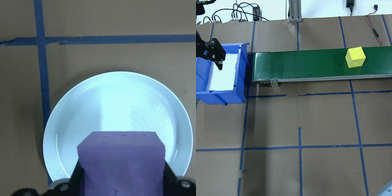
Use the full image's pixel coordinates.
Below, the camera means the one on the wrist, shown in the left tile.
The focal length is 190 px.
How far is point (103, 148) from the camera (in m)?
0.13
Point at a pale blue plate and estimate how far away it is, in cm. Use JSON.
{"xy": [97, 118], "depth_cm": 24.2}
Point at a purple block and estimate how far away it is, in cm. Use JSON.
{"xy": [121, 157], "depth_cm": 13.1}
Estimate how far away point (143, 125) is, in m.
0.25
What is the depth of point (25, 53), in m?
0.23
